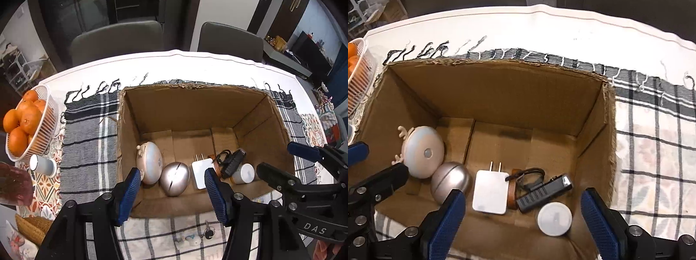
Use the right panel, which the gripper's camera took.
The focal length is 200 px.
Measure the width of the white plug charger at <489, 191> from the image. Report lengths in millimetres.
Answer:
I'd say 44 millimetres.
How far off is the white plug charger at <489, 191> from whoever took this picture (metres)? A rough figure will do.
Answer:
Its depth is about 0.25 metres.
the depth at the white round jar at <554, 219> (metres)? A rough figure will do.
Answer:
Roughly 0.21 metres from the viewpoint.
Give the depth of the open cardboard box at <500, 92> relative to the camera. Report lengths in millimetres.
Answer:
Roughly 203 millimetres from the viewpoint.
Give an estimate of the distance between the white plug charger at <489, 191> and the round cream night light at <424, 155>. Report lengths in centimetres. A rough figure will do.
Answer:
Somewhere around 10 centimetres.
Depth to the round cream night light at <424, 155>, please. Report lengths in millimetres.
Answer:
229 millimetres from the camera.
